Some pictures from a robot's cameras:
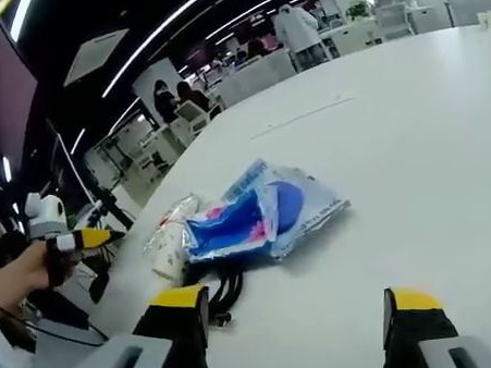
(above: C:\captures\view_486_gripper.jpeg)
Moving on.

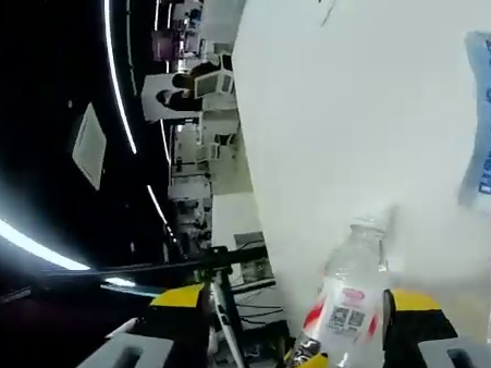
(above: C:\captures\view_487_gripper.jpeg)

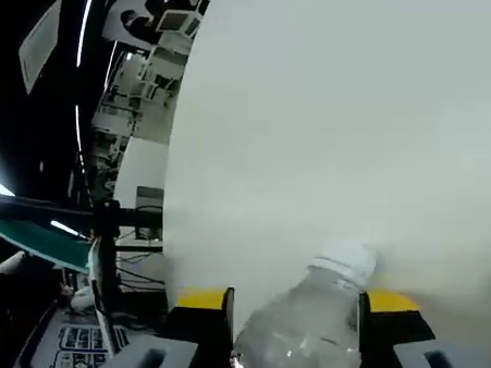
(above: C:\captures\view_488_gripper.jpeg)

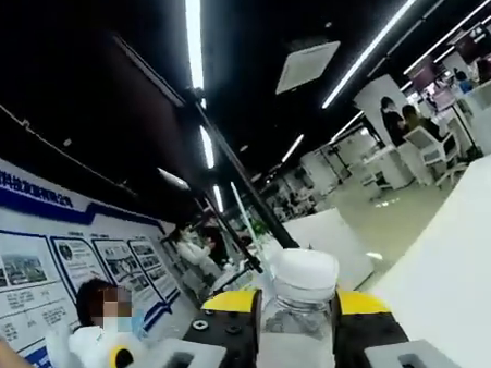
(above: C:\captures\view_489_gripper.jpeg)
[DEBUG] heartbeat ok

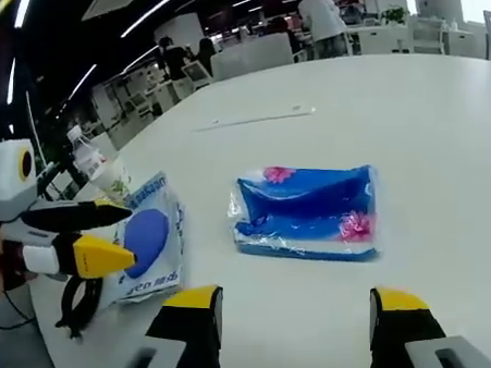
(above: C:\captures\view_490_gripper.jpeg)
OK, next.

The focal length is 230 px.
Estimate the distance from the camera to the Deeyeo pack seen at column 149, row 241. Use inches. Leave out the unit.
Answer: 10.1
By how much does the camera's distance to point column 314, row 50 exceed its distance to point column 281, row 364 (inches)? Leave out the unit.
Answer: 89.8
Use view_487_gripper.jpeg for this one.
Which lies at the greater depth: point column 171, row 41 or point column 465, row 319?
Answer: point column 171, row 41
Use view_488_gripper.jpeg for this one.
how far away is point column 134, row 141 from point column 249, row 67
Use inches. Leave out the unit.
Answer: 67.8
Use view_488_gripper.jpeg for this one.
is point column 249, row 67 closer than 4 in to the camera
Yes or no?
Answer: No
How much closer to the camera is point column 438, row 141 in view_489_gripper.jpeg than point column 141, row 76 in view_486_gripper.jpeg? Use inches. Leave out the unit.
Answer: 119.5
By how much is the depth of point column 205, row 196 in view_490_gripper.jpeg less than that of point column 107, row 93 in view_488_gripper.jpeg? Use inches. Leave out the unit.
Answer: 153.8
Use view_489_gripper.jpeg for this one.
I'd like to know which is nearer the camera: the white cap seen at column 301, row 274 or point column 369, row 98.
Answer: white cap seen at column 301, row 274
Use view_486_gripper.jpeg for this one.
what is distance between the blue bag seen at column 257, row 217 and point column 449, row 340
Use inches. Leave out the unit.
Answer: 10.0
